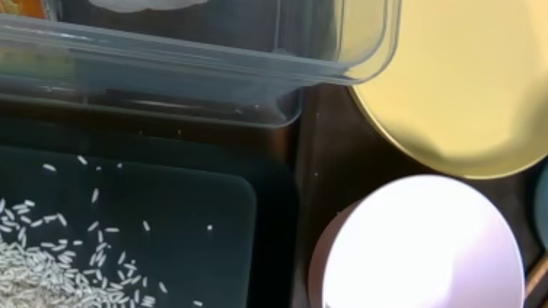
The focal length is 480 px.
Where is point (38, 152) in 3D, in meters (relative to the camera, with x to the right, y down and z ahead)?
(-0.121, -0.001, 0.232)

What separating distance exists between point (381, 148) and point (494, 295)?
0.106m

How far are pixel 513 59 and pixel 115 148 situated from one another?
0.266 meters

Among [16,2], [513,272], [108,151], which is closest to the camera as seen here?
[16,2]

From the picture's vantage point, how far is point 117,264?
0.240 metres

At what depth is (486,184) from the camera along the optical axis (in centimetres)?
32.6

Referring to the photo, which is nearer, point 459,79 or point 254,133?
point 254,133

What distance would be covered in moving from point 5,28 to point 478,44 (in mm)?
288

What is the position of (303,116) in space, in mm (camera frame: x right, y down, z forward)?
(16, -22, 284)

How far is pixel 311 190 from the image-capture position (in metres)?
0.280

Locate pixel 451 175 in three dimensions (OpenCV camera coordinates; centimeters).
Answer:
(11.3, 1.5, 31.8)

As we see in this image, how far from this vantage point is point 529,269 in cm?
33.1

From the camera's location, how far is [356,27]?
0.723ft

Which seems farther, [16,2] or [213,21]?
[213,21]

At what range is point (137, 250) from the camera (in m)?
0.244

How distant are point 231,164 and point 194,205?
0.030 metres

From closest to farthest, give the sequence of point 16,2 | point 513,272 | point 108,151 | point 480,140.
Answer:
1. point 16,2
2. point 108,151
3. point 513,272
4. point 480,140

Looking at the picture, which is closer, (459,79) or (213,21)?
(213,21)

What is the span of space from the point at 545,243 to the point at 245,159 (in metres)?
0.215

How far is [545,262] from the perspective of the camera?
33.4 cm

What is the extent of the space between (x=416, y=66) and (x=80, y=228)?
0.735 ft

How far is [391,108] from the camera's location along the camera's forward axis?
0.304 metres

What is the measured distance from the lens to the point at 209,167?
260 mm
